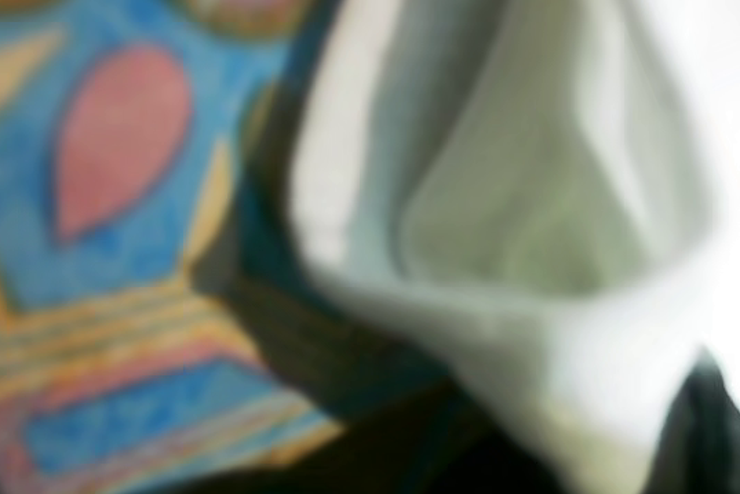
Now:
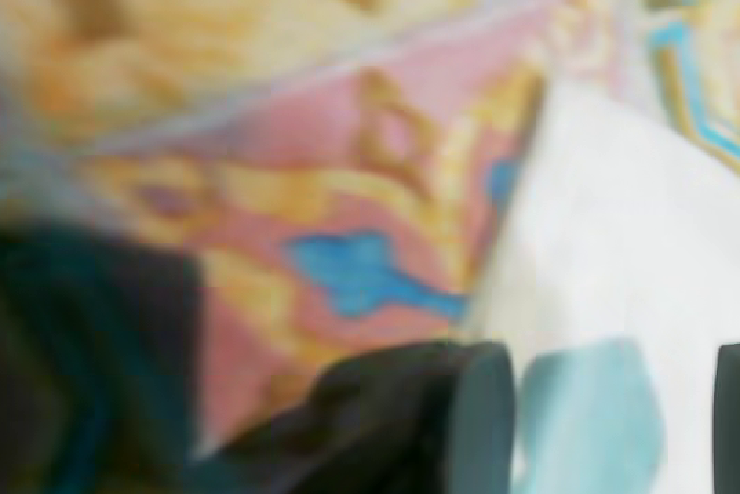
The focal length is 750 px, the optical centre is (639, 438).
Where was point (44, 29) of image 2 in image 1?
out of view
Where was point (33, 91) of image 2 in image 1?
out of view
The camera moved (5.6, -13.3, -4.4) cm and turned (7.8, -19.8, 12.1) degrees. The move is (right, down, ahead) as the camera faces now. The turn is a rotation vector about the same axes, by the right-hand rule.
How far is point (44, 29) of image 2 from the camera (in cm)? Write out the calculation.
Same point in image 1: out of view, so can't triangulate
Estimated depth ≈ 9.8 cm
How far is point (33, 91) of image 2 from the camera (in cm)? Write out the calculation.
Same point in image 1: out of view, so can't triangulate
Estimated depth ≈ 9.8 cm
